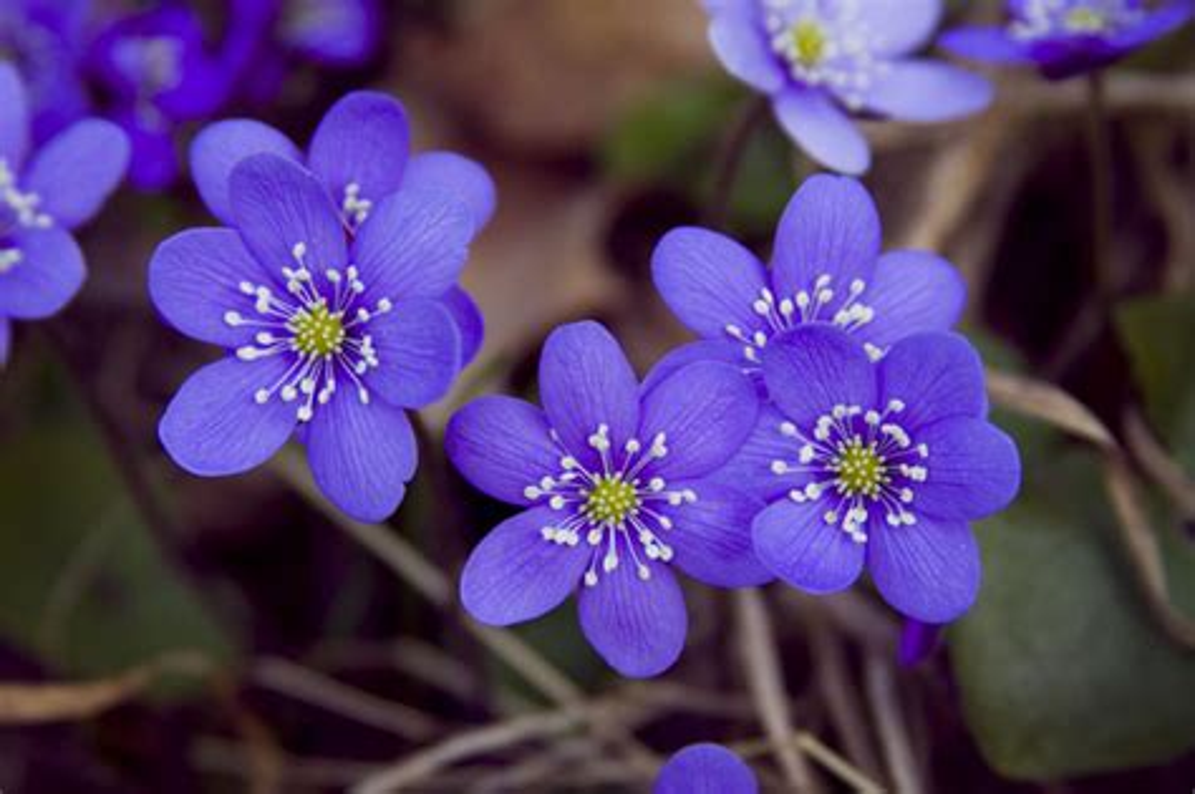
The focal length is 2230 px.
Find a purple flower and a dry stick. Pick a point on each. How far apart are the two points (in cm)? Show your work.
Purple flower: pixel (313, 331), depth ~ 16.6 cm
Dry stick: pixel (444, 601), depth ~ 20.3 cm
Offset in the image plane ~ 2.5 cm
Depth offset = 20.3 - 16.6 = 3.7 cm
Straight-line distance = sqrt(offset in the image plane**2 + depth offset**2) = sqrt(2.5**2 + 3.7**2) = 4.5 cm
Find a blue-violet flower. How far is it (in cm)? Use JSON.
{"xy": [608, 495], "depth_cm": 16.5}
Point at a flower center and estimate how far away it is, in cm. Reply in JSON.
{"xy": [311, 333], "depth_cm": 16.6}
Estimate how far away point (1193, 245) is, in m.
0.220
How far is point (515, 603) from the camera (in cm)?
16.1
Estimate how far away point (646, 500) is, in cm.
16.5
